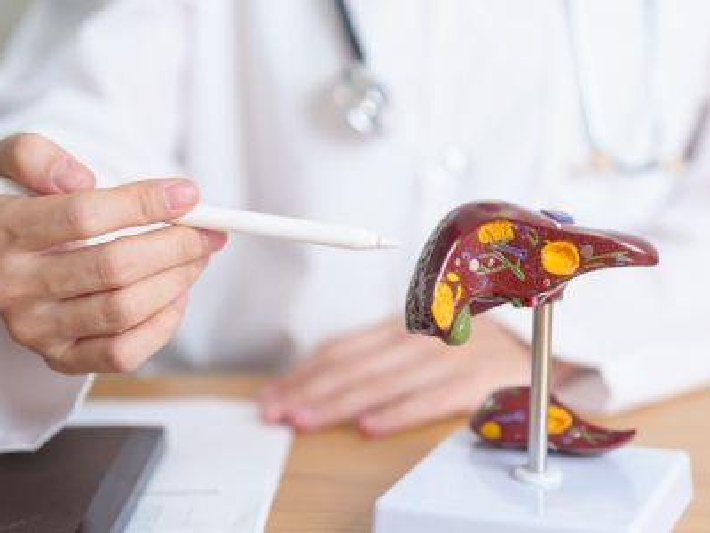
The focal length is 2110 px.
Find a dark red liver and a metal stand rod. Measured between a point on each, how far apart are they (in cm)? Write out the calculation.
Dark red liver: pixel (504, 263), depth ≈ 82.1 cm
Metal stand rod: pixel (540, 404), depth ≈ 86.2 cm
Difference in the image plane ≈ 6.0 cm
Depth difference = 86.2 - 82.1 = 4.1 cm
Total distance = √(difference in the image plane² + depth difference²) = √(6.0² + 4.1²) = 7.3 cm
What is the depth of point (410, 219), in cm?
116.0
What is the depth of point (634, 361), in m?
1.053
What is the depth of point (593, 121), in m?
1.163
